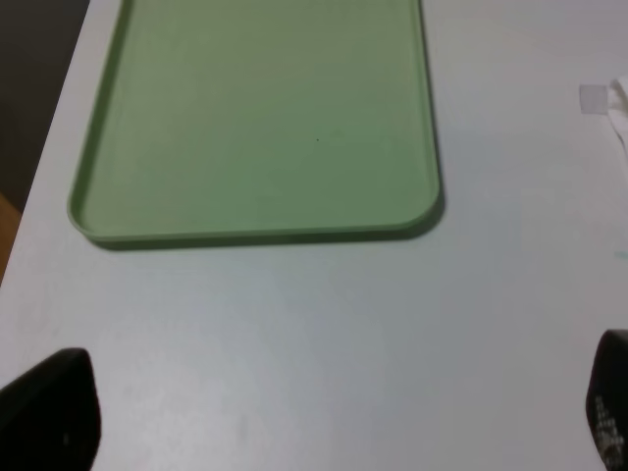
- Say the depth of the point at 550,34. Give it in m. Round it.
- 0.48 meters
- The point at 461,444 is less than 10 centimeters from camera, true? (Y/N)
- N
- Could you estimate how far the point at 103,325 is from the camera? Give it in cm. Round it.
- 38 centimeters
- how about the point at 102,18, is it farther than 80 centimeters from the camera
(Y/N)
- N
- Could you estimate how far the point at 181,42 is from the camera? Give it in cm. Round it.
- 51 centimeters
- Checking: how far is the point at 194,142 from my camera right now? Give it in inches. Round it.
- 18 inches
